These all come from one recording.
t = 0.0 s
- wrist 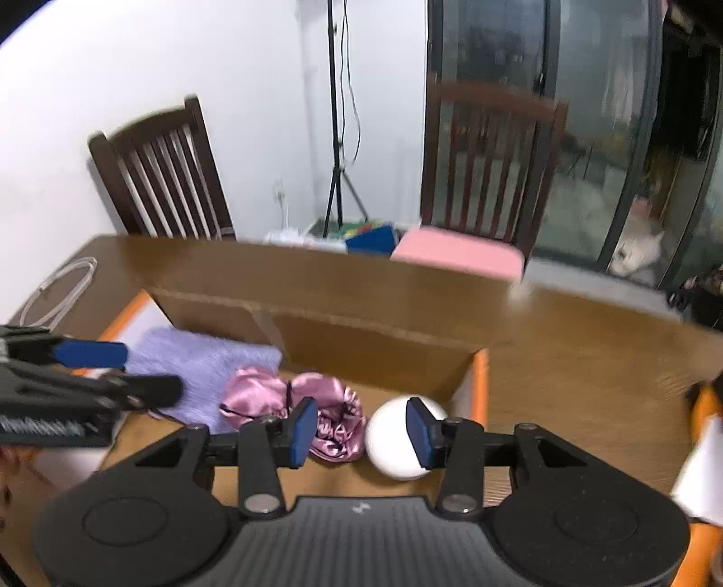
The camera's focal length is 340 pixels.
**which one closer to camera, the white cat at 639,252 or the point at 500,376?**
point at 500,376

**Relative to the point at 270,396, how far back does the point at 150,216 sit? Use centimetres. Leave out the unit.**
45.5

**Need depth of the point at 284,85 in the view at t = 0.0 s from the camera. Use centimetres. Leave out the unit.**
119.6

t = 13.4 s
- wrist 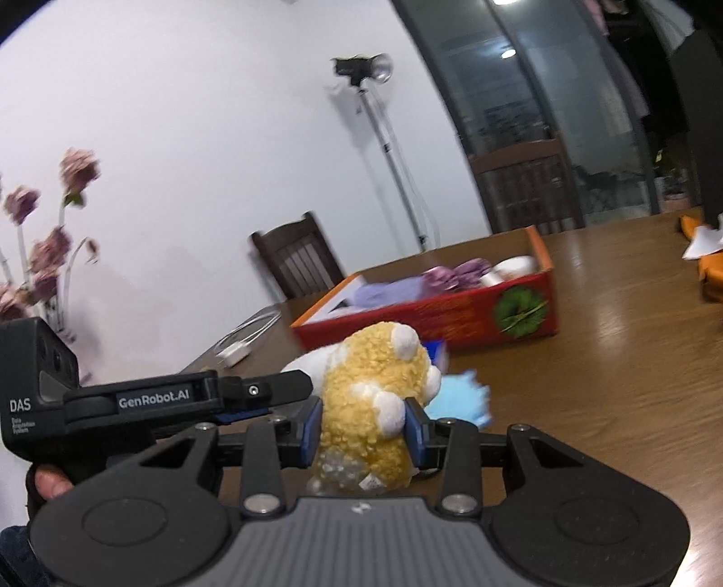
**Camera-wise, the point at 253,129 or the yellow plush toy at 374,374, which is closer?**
yellow plush toy at 374,374

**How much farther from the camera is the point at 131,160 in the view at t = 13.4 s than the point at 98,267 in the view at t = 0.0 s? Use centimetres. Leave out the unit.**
19.3

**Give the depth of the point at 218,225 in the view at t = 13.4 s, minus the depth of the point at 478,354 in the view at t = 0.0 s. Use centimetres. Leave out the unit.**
71.1

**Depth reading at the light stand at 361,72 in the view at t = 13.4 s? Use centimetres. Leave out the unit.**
141.8

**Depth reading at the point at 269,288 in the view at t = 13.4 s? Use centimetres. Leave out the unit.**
110.7

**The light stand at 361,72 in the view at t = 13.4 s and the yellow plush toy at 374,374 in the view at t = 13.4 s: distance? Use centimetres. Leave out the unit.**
188.3

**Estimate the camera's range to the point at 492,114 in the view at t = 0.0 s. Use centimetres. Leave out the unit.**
76.6

